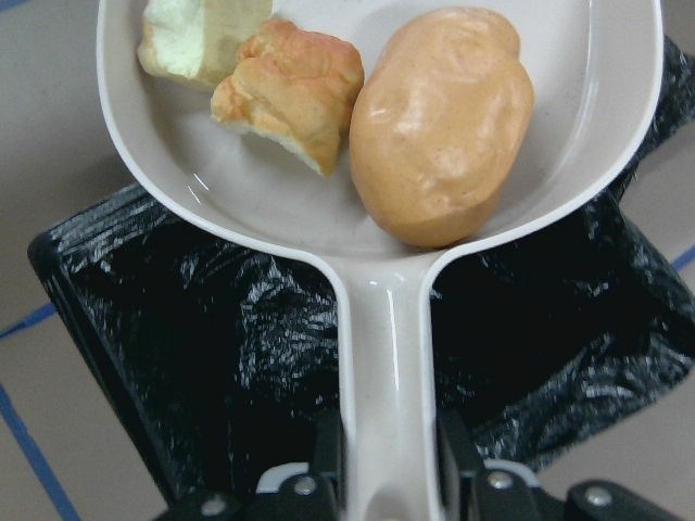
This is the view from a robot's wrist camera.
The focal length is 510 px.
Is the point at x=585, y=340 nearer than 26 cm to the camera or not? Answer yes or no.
No
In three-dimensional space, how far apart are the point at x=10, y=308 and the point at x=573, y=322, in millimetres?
392 mm
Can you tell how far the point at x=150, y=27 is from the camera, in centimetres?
21.3 cm
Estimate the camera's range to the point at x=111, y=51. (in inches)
7.9 in
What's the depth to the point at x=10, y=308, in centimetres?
36.1 cm
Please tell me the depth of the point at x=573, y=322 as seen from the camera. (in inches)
13.0 in
